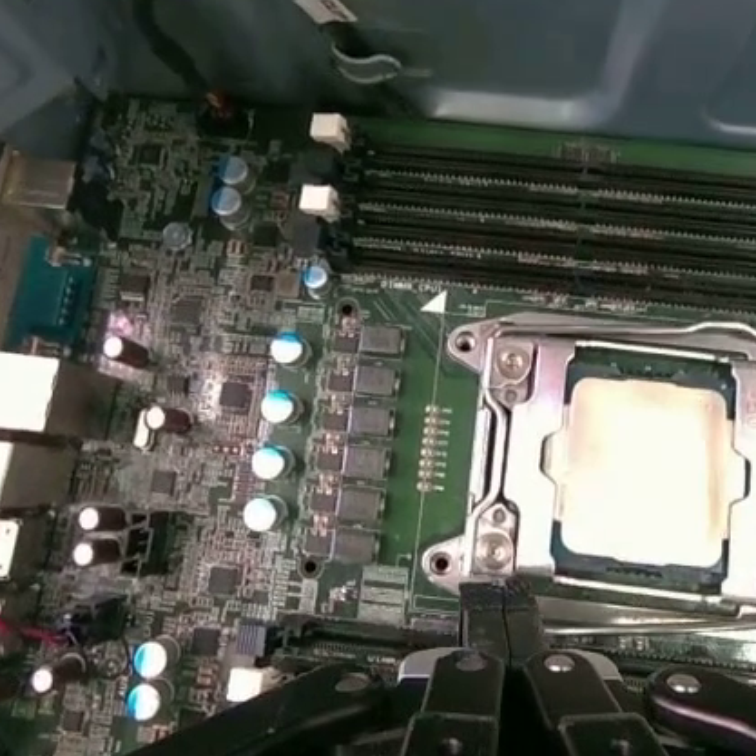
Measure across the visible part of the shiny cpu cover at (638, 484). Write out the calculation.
Physical size ≈ 7.5 cm
Opposite edges: (630, 634), (648, 326)
Size in the image = √((648 − 630)² + (634 − 326)²) = 309 px
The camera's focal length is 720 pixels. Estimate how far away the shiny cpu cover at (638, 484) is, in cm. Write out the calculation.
Distance from the camera = focal length × physical size ÷ size in the image = 720 × 7.5 ÷ 309 = 17.5 cm
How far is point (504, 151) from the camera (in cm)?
19.9
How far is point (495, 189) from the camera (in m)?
0.193
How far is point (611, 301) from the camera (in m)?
0.189
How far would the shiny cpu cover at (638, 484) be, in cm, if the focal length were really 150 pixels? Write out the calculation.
Distance from the camera = focal length × physical size ÷ size in the image = 150 × 7.5 ÷ 309 = 3.6 cm
